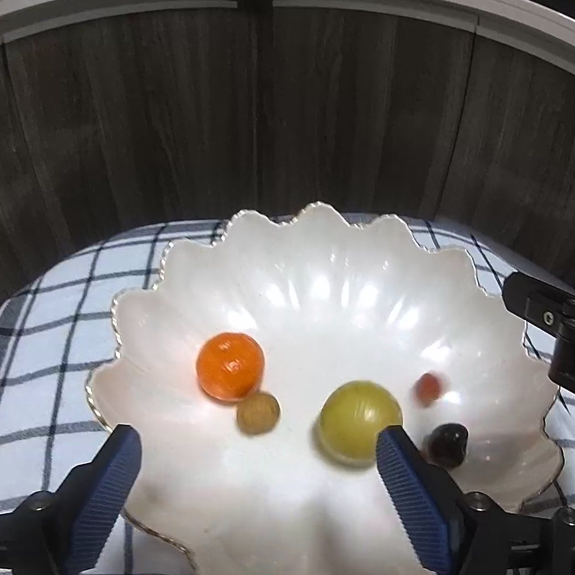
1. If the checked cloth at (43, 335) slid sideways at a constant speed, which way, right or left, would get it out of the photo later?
Right.
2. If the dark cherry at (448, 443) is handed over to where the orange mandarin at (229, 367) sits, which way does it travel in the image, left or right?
Left.
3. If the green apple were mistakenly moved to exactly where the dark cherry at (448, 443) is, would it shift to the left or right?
Right.
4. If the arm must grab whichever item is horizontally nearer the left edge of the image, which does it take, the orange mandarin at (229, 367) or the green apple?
The orange mandarin.
